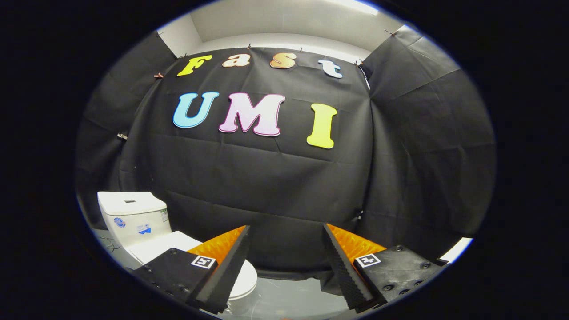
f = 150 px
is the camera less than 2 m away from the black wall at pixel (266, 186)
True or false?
True
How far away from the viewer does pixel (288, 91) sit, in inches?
Close to 31.6 in.
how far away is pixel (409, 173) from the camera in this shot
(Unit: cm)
Depth: 52.7 cm.
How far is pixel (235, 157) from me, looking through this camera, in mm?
Close to 740 mm.
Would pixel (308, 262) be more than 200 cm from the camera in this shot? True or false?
False
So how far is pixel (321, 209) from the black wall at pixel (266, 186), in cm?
I get 32.5 cm.
